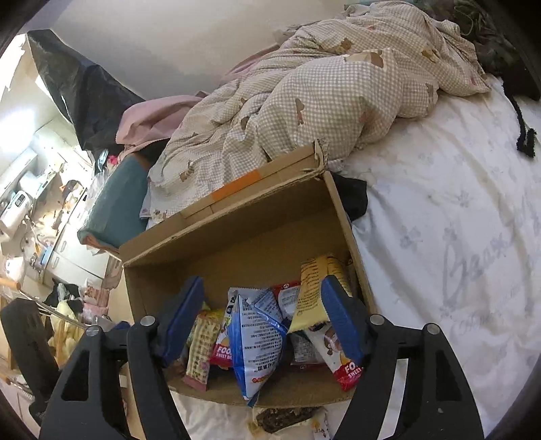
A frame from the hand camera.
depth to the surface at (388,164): 279 mm
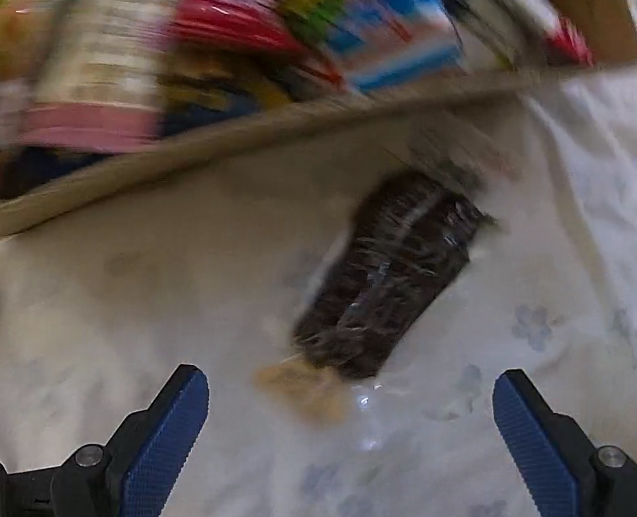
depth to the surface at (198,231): 156 mm
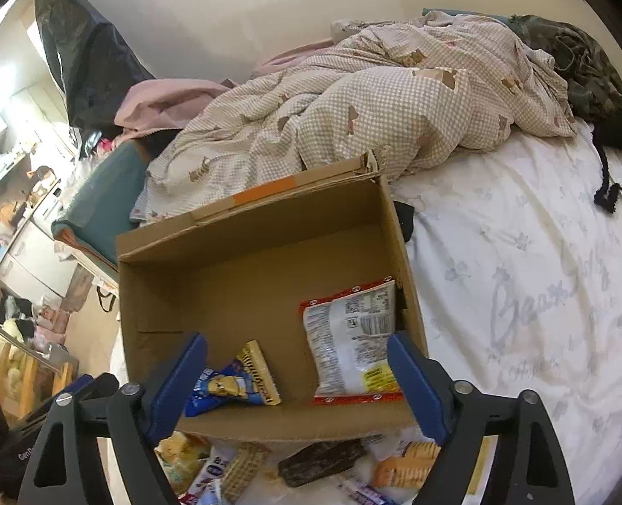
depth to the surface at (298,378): 254 mm
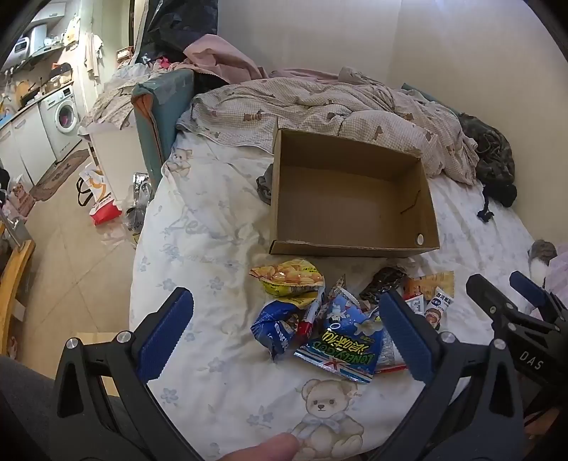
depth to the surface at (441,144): 590 mm
